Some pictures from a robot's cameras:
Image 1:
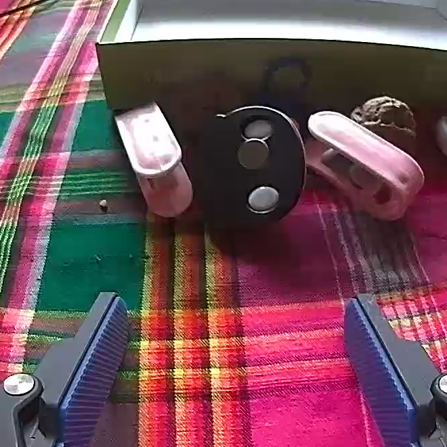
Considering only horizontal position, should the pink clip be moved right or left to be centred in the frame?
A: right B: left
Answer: B
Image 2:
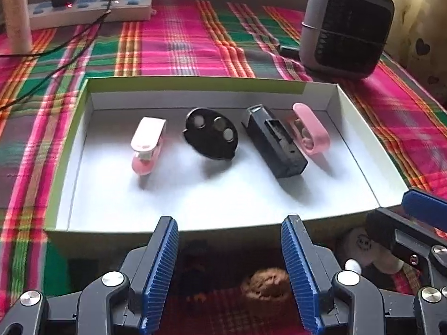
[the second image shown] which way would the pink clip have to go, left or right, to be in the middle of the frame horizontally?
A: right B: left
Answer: A
